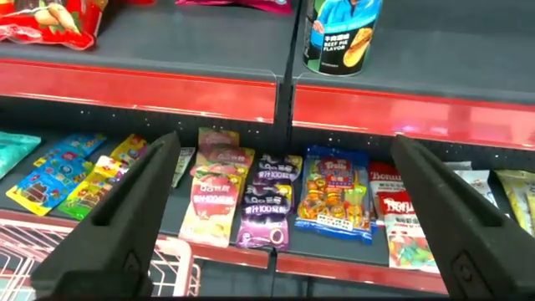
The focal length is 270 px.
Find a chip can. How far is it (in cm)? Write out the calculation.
Position in the image: (340, 20)
Edges: (304, 37), (371, 37)
Size in pixels = 371 − 304 = 67 px
True size ≈ 6.0 cm
Depth = focal length × true size / size in pixels = 270 × 6.0 / 67 = 24.2 cm
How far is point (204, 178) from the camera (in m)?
0.637
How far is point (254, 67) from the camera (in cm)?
26.9
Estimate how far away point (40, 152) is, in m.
0.734
